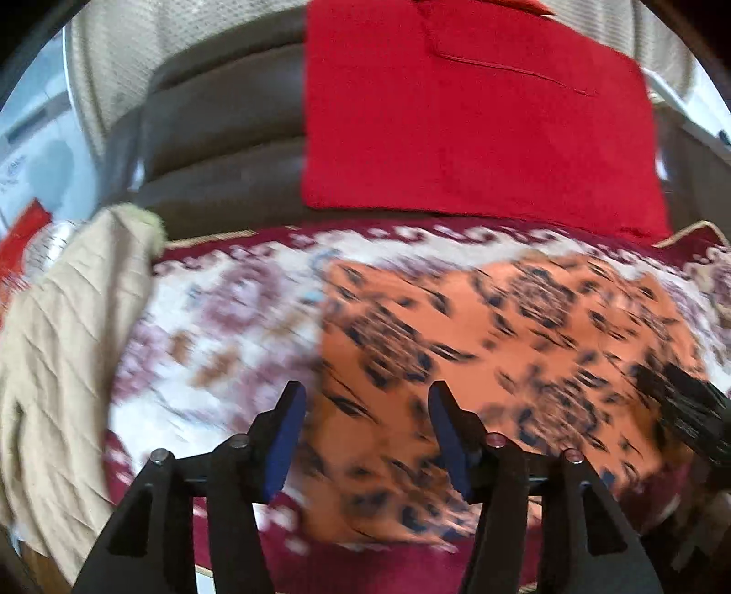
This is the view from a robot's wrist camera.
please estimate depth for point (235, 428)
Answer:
21.8 centimeters
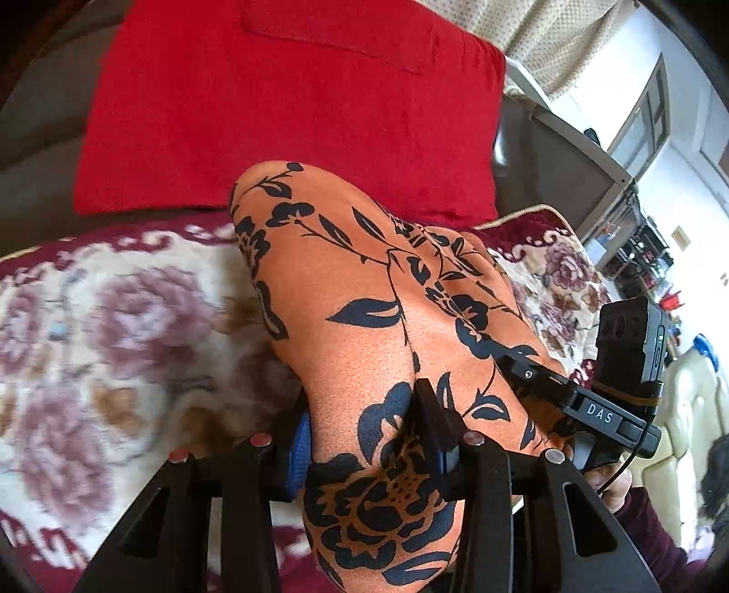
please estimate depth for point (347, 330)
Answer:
9.8 centimeters
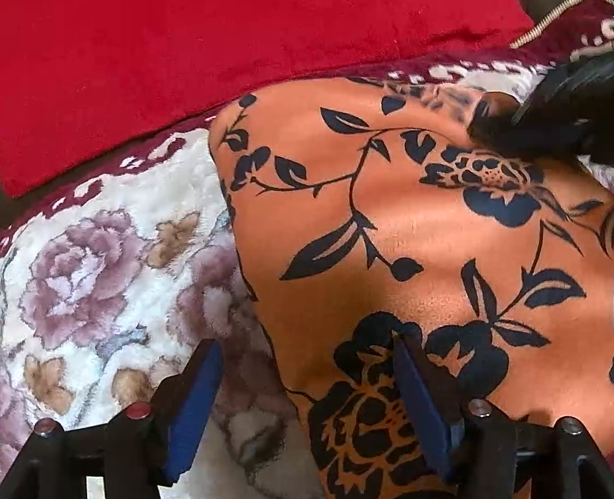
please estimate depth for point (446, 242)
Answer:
12.6 centimeters
